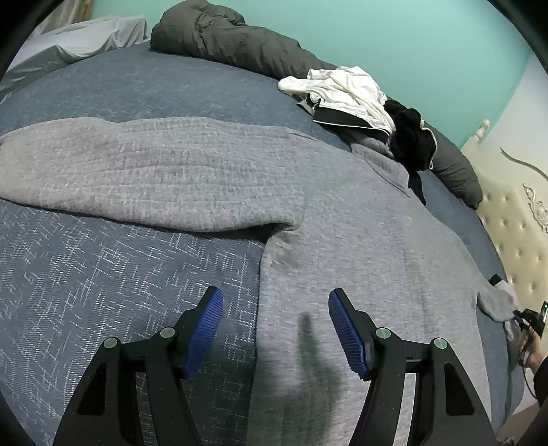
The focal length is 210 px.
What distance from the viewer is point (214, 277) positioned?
13.8cm

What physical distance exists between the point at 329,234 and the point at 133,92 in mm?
392

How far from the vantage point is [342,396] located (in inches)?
4.51

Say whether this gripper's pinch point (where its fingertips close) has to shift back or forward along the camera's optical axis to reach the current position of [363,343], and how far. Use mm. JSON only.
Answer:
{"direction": "back", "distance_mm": 61}

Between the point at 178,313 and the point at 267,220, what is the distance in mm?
91

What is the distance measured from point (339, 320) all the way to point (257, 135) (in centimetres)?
24.6

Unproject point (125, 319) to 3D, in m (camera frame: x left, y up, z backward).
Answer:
(0.089, -0.051, -0.094)

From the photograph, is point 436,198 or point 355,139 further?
point 436,198

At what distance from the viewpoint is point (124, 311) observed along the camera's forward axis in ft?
0.316

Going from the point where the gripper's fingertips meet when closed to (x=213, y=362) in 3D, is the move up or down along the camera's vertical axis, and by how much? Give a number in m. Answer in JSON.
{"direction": "down", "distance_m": 0.042}

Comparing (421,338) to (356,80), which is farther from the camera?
(356,80)

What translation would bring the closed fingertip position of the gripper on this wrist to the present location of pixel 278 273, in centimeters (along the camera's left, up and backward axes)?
(-0.4, 0.5, -2.2)

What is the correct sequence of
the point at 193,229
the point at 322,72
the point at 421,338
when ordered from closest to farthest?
the point at 193,229
the point at 421,338
the point at 322,72

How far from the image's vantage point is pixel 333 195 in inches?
9.73

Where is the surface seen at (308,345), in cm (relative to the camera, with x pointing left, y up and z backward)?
(-2.4, -7.9, -13.2)

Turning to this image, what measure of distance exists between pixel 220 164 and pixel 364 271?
0.179m

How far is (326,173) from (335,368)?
0.231 metres

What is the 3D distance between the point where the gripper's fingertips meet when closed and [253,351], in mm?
45

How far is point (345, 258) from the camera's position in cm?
19.6

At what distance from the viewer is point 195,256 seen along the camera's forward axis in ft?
0.460

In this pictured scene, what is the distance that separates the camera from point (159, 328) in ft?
0.336

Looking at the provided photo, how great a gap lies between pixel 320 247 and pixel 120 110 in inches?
12.72

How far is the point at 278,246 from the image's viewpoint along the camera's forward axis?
6.39 inches

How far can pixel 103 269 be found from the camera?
0.103 metres

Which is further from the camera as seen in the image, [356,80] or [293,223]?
[356,80]

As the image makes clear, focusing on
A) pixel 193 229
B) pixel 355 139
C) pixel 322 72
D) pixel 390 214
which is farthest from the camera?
pixel 322 72

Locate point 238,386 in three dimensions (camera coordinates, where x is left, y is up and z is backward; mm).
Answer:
(22, -92, -101)
